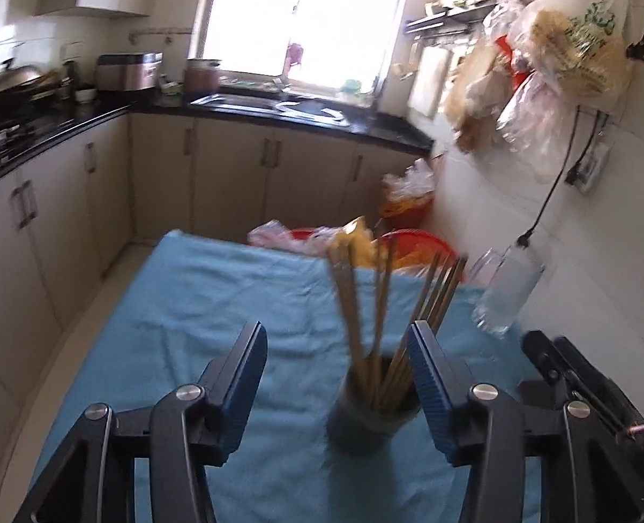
the spot at pixel (152, 92)-the spot at pixel (465, 235) closer to camera: spot at pixel (465, 235)
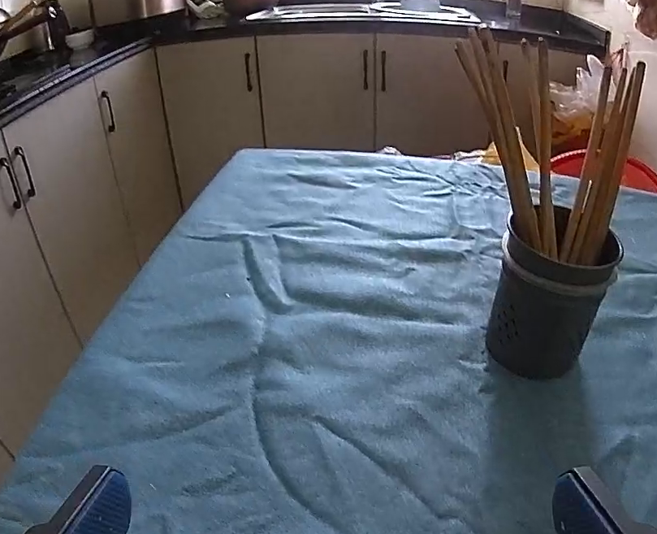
the spot at pixel (267, 399)-the spot at pixel (343, 172) closer to camera: spot at pixel (267, 399)
